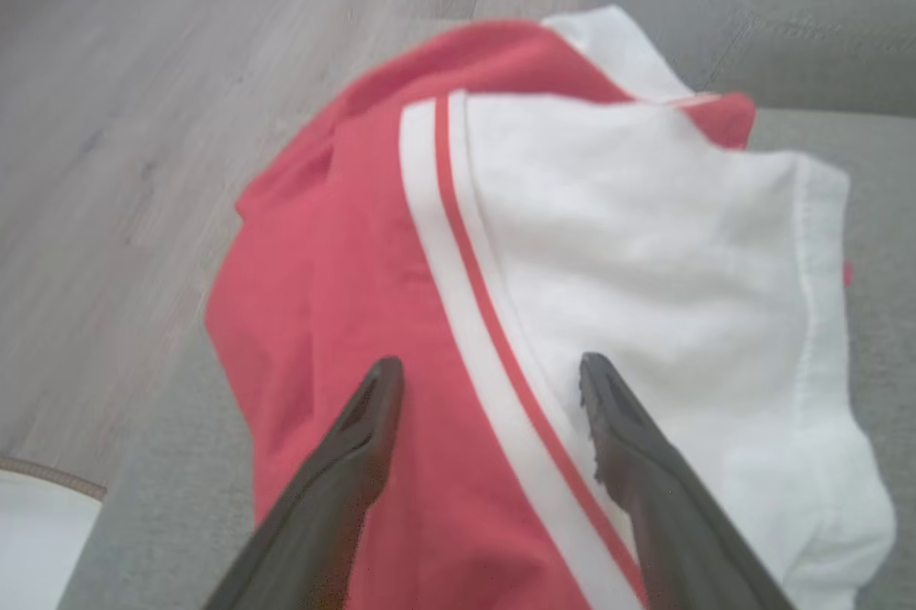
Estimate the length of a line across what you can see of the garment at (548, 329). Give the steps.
True span ≈ 17.4 cm
Edges: (208, 331), (843, 329)
Span in pixels = √((843 - 208)² + (331 - 329)²) = 635 px
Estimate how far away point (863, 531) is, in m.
0.094
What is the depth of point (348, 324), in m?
0.110
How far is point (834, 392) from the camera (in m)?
0.112
